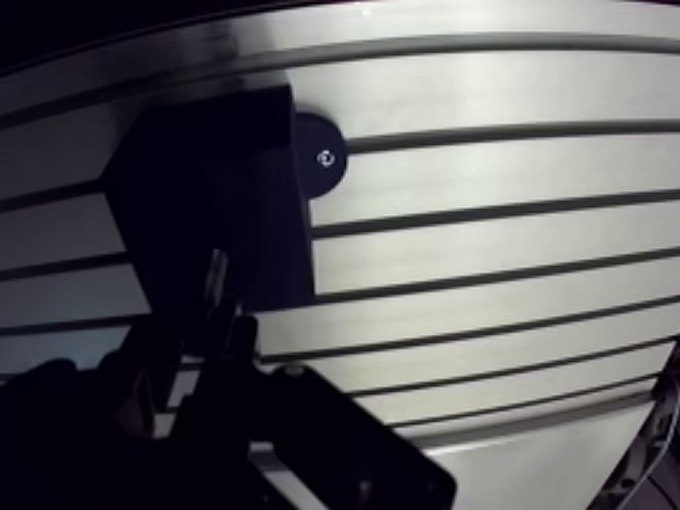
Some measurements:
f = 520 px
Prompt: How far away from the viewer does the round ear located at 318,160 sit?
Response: 24.9 cm

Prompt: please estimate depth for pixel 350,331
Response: 33.9 cm

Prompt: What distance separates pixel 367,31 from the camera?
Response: 22.3 cm

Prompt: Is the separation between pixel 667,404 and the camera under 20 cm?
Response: no

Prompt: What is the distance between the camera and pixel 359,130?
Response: 25.3 cm

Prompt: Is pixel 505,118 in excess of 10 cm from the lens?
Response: yes

